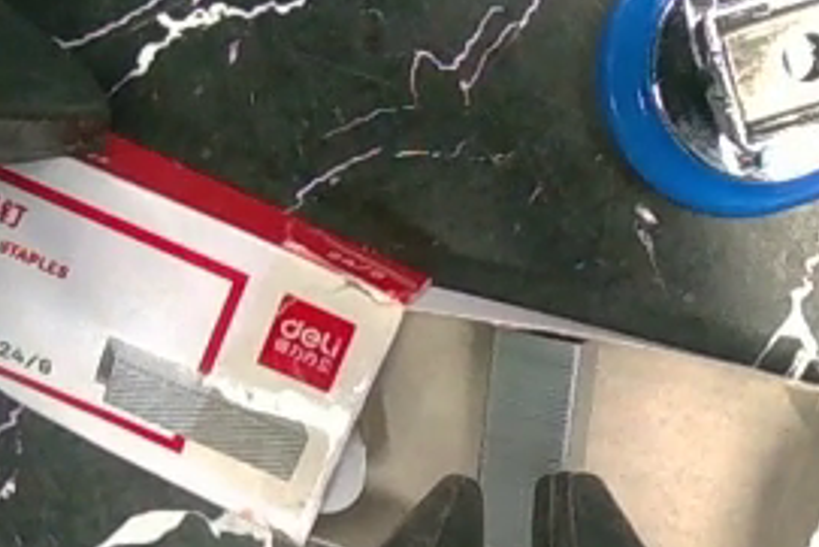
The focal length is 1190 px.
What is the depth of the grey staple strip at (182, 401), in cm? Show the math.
Actual size ≈ 2.9 cm
Opposite edges: (97, 365), (303, 452)
Size in pixels = √((303 − 97)² + (452 − 365)²) = 224 px
Depth = focal length × actual size ÷ size in pixels = 1190 × 2.9 ÷ 224 = 15.4 cm
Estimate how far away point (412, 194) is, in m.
0.164
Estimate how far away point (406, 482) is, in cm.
17.1
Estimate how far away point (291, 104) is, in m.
0.163
